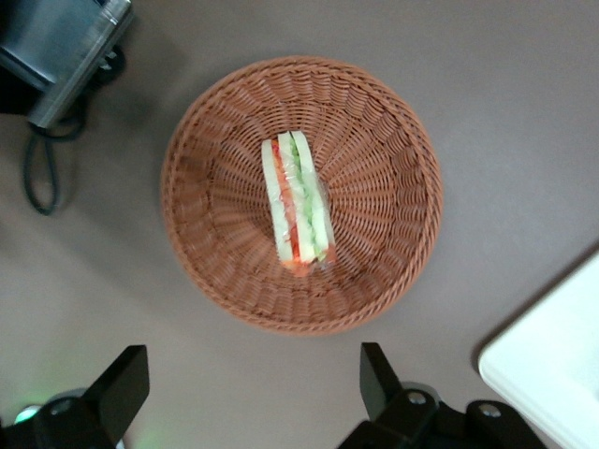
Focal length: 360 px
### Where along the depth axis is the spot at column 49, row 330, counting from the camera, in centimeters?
51.8 centimeters

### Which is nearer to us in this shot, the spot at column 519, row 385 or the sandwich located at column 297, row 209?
the sandwich located at column 297, row 209

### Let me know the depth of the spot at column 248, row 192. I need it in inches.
16.6 inches

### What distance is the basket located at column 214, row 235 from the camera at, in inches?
17.1 inches

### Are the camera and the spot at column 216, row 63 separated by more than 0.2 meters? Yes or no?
yes

